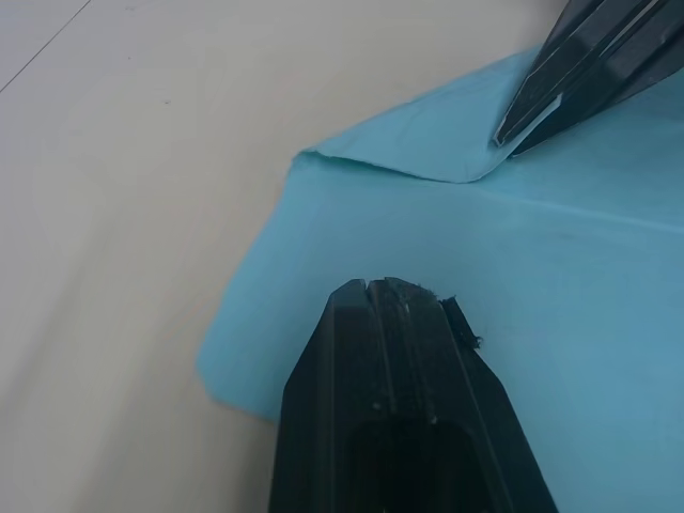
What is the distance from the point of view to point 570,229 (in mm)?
104

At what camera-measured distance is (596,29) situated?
0.099 meters

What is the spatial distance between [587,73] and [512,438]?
0.089 meters

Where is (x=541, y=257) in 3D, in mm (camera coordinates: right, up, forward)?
(49, 0, 102)

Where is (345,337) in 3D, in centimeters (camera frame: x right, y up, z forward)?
(0.1, -1.3, 6.5)

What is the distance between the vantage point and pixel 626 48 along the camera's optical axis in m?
0.096

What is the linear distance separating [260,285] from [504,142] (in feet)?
0.251

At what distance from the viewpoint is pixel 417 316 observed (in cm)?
7.0

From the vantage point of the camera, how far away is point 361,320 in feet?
0.226

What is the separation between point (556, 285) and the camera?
9.8cm

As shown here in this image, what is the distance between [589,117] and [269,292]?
3.58 inches

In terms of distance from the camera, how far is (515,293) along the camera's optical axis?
9.9 centimetres

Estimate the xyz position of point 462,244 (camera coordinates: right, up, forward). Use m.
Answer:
(0.030, 0.003, 0.106)

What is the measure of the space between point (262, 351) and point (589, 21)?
11.1cm

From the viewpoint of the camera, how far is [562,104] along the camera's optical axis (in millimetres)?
105

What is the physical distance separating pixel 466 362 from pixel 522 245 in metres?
0.051

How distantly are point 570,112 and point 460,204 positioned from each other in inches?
1.38

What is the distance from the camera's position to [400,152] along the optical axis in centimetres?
12.2
